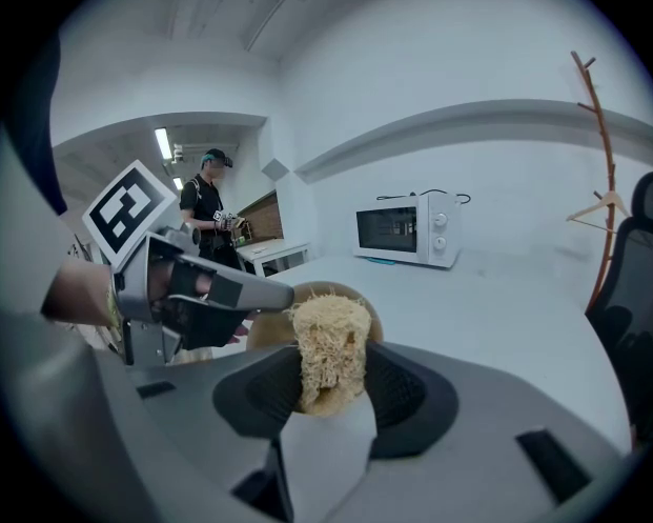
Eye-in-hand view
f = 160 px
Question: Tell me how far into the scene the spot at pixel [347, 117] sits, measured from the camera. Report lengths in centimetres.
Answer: 89.8

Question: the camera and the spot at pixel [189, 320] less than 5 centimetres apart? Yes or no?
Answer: no

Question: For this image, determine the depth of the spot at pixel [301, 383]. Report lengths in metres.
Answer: 0.094

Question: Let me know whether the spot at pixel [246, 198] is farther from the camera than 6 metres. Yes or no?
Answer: no

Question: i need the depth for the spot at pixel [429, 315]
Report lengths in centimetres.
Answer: 28.4

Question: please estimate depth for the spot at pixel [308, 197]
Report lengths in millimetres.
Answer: 1634

